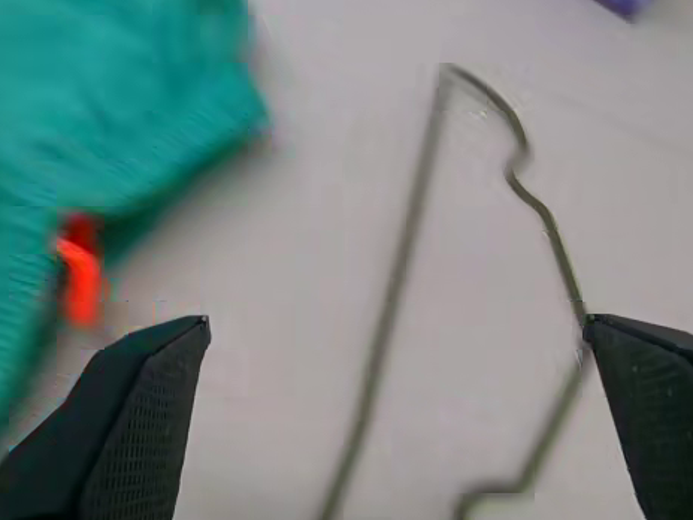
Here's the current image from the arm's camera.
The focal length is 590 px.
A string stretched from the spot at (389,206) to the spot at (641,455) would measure 17.2 centimetres.
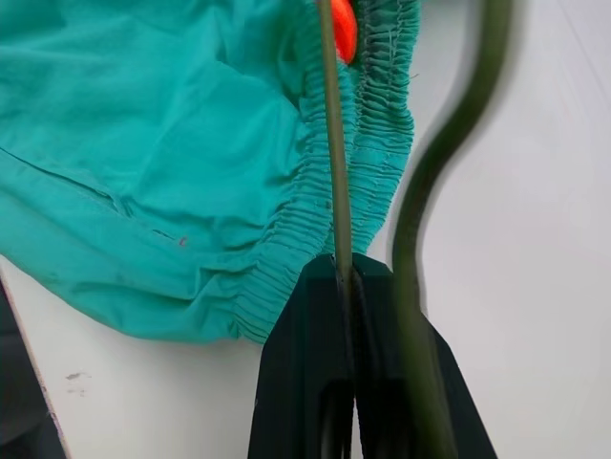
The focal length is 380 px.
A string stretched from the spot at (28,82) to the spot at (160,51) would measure 5.2 centimetres.
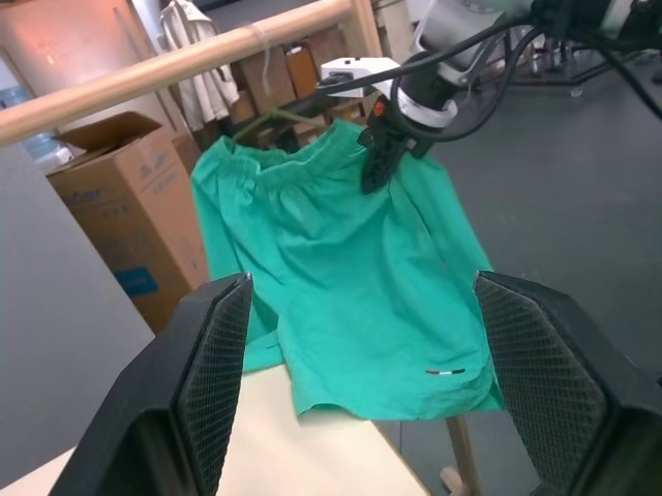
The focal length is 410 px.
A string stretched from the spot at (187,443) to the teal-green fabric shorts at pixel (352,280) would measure 41.2 centimetres.
